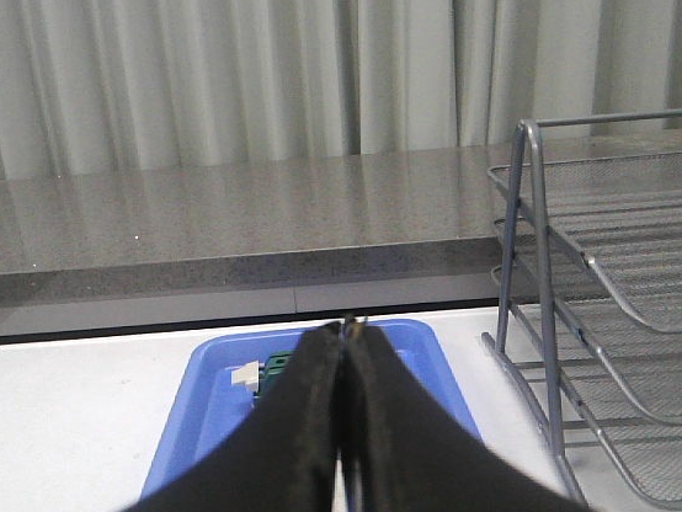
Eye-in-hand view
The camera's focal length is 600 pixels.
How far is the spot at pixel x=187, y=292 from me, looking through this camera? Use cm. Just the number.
76.5
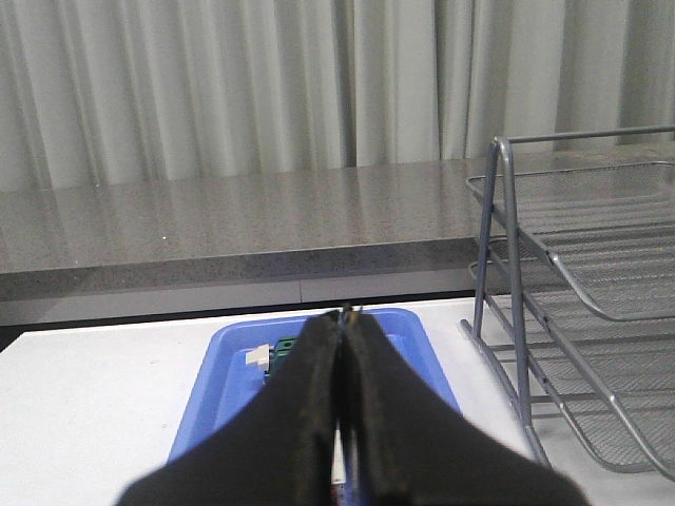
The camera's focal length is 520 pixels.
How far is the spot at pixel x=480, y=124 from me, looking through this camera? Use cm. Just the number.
127.1
